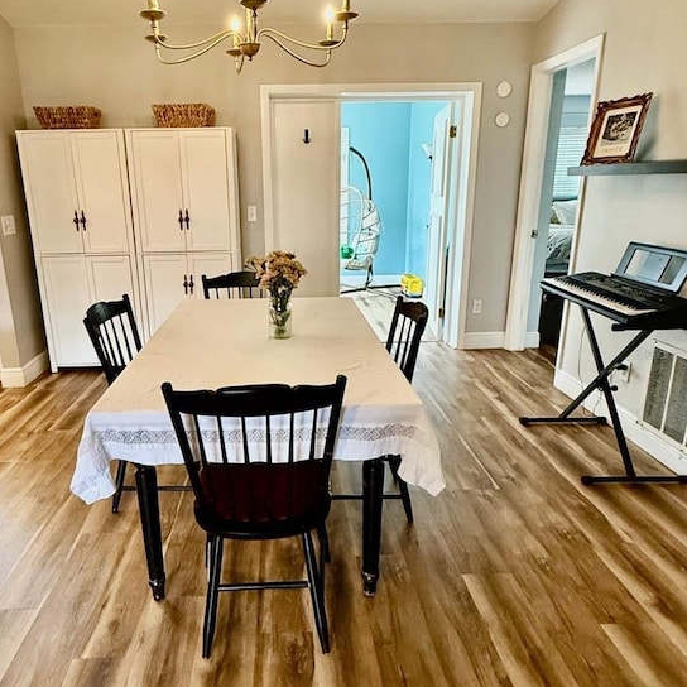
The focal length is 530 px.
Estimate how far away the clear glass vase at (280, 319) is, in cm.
227.5
